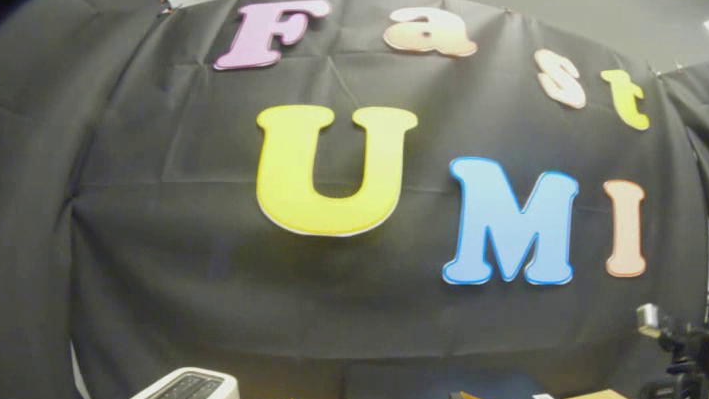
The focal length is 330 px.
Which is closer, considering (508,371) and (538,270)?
(508,371)

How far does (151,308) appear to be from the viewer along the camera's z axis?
0.600 meters

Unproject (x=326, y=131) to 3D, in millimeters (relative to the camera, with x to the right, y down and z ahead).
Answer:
(-62, -173, 698)

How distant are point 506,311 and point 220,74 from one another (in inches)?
38.00

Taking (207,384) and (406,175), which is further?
(406,175)

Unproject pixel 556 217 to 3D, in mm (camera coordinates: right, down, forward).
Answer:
(491, 27, 672)

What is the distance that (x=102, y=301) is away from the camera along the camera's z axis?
23.29 inches

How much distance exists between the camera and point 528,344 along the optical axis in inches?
23.87

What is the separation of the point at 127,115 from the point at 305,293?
28.68 inches

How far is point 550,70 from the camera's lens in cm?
74.3

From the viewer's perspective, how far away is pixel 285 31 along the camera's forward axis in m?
0.774

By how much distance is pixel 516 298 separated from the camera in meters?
0.633

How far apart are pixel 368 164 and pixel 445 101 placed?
269mm

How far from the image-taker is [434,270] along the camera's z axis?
64.5 centimetres

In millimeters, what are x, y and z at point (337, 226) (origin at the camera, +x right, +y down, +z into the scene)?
(-34, 61, 641)

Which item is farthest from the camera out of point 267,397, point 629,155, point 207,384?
point 629,155

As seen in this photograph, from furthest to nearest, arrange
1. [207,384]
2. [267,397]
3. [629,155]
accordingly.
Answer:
1. [629,155]
2. [267,397]
3. [207,384]

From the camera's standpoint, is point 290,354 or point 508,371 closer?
point 508,371

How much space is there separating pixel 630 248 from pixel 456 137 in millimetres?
628

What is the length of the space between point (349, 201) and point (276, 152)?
199 mm

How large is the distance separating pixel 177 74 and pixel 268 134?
39.1 centimetres

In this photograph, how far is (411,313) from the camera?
0.626 metres

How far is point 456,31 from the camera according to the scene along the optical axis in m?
0.775
